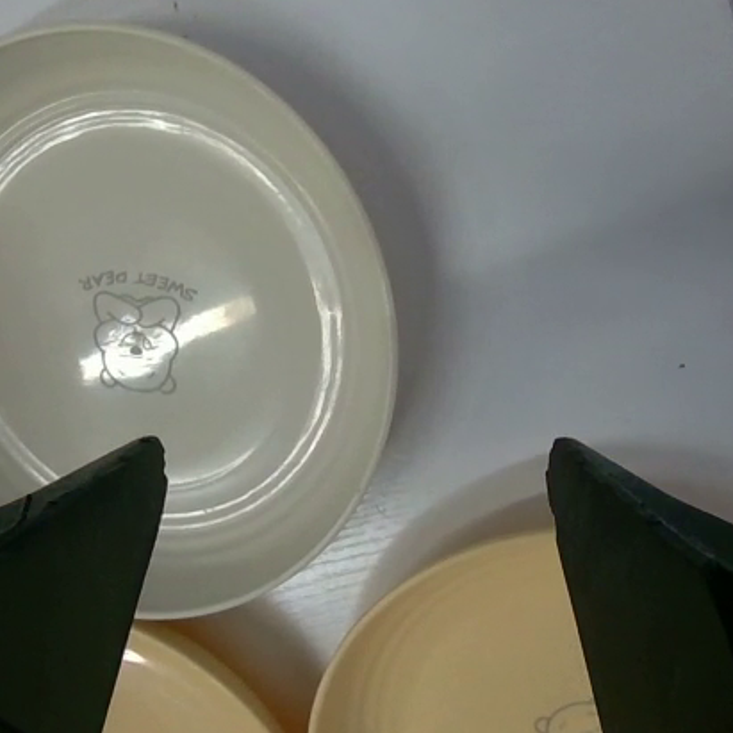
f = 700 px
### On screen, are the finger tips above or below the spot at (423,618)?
Above.

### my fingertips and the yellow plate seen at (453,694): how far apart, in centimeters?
About 15.4 centimeters.

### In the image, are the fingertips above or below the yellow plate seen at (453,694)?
Above.

